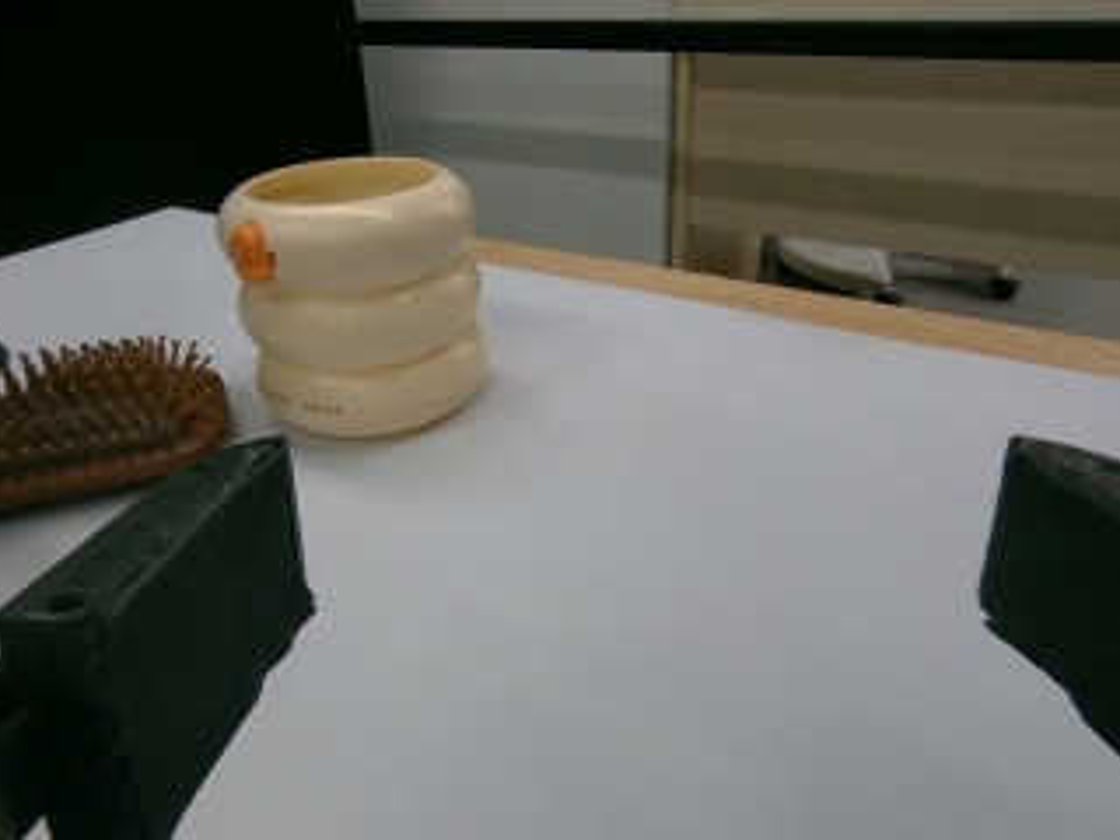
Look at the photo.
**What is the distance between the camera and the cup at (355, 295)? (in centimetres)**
28.8 cm

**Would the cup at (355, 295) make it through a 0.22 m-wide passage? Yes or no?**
Yes

